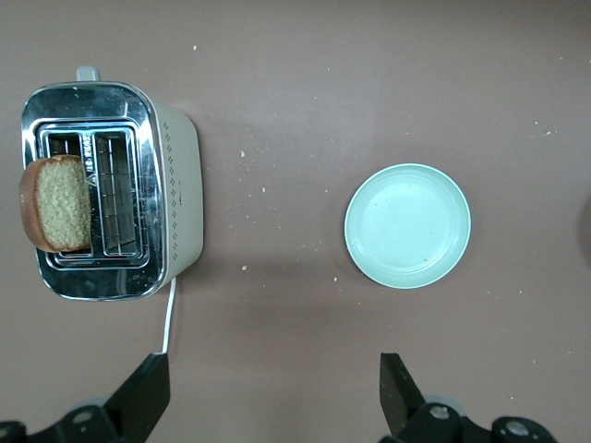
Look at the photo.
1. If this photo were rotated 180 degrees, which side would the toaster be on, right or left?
right
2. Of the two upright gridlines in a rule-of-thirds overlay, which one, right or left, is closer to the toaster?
left
